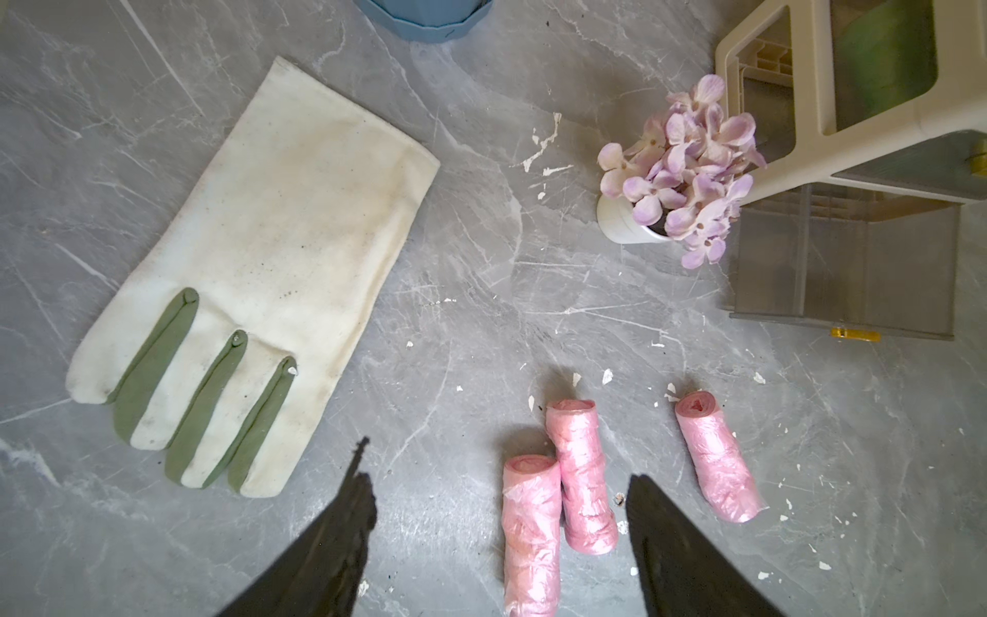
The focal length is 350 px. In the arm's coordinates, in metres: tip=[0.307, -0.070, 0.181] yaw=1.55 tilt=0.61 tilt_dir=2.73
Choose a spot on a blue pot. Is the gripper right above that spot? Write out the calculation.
Blue pot: at (419, 20)
Spot straight below the gripper: (437, 390)
Gap right in the picture ≈ -0.018 m
Gap up in the picture ≈ 0.256 m
Picture right, in the arm's axes = (cos(yaw), sin(yaw)) = (cos(1.55), sin(1.55)) = (0.021, 1.000)
Picture up, in the arm's axes = (-sin(yaw), cos(yaw)) = (-1.000, 0.021)
Move = gap right × picture right + gap up × picture up = -0.018 × (0.021, 1.000) + 0.256 × (-1.000, 0.021) = (-0.256, -0.013) m
Goal = tip + move = (0.307, -0.070) + (-0.256, -0.013) = (0.051, -0.083) m
Length of the move = √((-0.256)² + (-0.013)²) = 0.256 m
Lined up (within 0.02 m)? 0.256 ≥ 0.02, so no
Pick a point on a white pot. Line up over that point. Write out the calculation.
White pot: at (615, 211)
Spot straight below the gripper: (437, 390)
Gap right in the picture ≈ 0.131 m
Gap up in the picture ≈ 0.129 m
Picture right, in the arm's axes = (cos(yaw), sin(yaw)) = (cos(1.55), sin(1.55)) = (0.021, 1.000)
Picture up, in the arm's axes = (-sin(yaw), cos(yaw)) = (-1.000, 0.021)
Move = gap right × picture right + gap up × picture up = 0.131 × (0.021, 1.000) + 0.129 × (-1.000, 0.021) = (-0.126, 0.134) m
Goal = tip + move = (0.307, -0.070) + (-0.126, 0.134) = (0.181, 0.064) m
Length of the move = √((-0.126)² + 0.134²) = 0.184 m
Lined up before the move (within 0.02 m)? 0.184 ≥ 0.02, so no
